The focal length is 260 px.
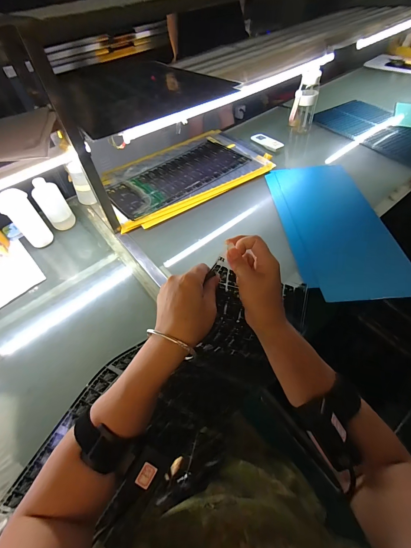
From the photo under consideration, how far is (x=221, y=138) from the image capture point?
1.12 meters

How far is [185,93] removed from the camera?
0.67m

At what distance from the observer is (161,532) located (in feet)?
0.88

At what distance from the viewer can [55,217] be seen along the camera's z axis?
81.1cm

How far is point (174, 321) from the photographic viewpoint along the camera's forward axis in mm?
303

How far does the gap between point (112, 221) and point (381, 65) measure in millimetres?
1899

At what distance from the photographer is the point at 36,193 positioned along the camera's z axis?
0.75m

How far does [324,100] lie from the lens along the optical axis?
1704 millimetres

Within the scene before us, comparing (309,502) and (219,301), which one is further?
(309,502)

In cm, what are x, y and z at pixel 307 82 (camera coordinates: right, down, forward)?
(39.1, -73.7, 97.5)

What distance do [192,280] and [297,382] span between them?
18.1 centimetres

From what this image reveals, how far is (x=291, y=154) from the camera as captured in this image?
1.22 meters

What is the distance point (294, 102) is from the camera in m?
1.03

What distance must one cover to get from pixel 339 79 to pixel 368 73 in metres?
0.17

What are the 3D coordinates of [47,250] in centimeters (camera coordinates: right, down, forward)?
(-50.2, -7.7, 81.5)

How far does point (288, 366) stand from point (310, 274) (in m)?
0.40

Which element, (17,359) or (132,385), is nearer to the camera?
(132,385)

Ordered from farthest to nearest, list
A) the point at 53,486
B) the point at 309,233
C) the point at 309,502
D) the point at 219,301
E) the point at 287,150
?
the point at 287,150, the point at 309,233, the point at 309,502, the point at 219,301, the point at 53,486

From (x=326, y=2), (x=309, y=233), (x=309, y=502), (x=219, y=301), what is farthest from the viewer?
(x=326, y=2)

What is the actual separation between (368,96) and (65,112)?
197.0 cm

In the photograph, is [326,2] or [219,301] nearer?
[219,301]

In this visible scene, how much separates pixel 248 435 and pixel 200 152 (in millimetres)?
1000

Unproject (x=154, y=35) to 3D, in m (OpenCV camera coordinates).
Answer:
(-0.437, -2.036, 2.106)
